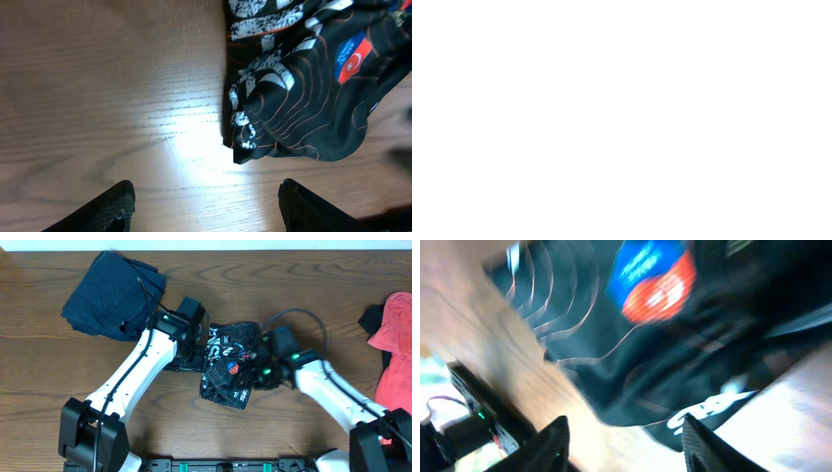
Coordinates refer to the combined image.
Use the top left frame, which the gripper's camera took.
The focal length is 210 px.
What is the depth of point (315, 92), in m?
0.148
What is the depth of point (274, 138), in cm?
17.6
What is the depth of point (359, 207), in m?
0.304
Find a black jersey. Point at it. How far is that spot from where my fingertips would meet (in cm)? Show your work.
Where the fingertips would meet: at (206, 190), depth ≈ 9.5 cm
Black jersey: at (302, 96), depth ≈ 14.4 cm
Forward = object depth − fingertip depth = 14.4 − 9.5 = 4.9 cm
Right of the fingertips ≈ 6.6 cm
Down from the fingertips ≈ -4.7 cm
Straight-line distance = √(forward² + right² + down²) = √(4.9² + 6.6² + (-4.7)²) = 9.5 cm
